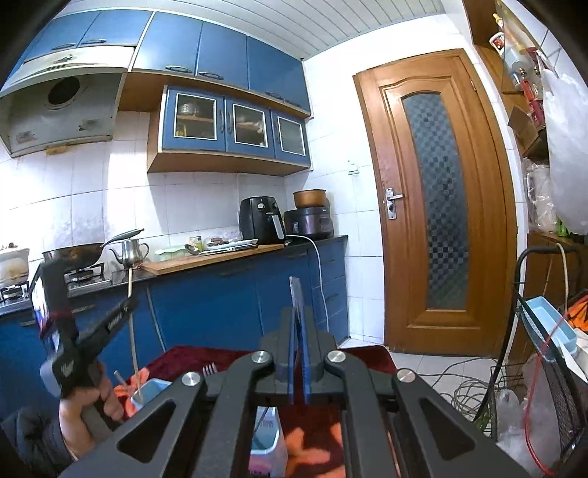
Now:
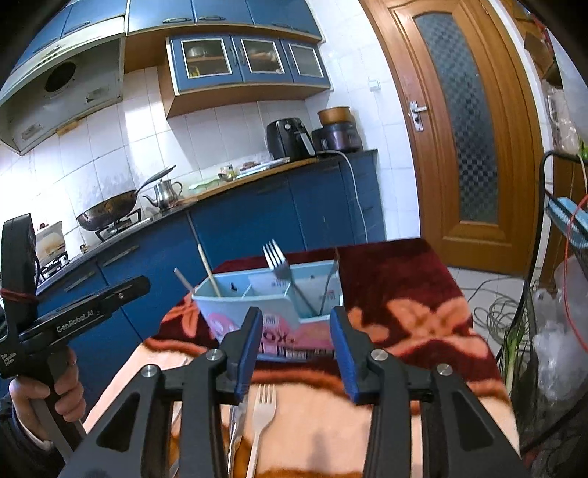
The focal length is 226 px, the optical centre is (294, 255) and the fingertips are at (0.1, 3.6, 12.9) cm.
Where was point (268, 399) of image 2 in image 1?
out of view
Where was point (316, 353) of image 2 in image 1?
[252, 473]
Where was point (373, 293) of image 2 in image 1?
[316, 417]
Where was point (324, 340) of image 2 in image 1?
[259, 466]
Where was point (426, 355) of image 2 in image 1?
out of view
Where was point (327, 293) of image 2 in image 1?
[265, 421]
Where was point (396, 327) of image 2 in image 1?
[338, 452]
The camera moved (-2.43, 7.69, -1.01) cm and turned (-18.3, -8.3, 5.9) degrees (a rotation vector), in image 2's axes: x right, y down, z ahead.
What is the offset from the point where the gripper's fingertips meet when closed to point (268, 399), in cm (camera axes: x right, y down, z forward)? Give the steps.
Match in image 1: out of view, so can't triangulate
Depth by eye: about 22.1 cm
Right of the camera: about -3.0 cm
Down from the camera: about 16.6 cm
From the fingertips = (right, down, depth) - fingertips = (-3.0, 16.6, 22.1) - (0.1, 3.6, 12.9) = (-3.1, 13.0, 9.2) cm
Between the fingers? no
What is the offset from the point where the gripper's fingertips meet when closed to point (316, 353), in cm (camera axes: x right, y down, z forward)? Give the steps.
Match in image 1: (252, 473)
Lens distortion: too large to triangulate
Depth by eye: about 26.2 cm
Right of the camera: about 2.8 cm
Down from the camera: about 12.3 cm
From the fingertips = (right, down, depth) - fingertips = (2.8, 12.3, 26.2) - (0.1, 3.6, 12.9) = (2.7, 8.7, 13.3) cm
Between the fingers? no
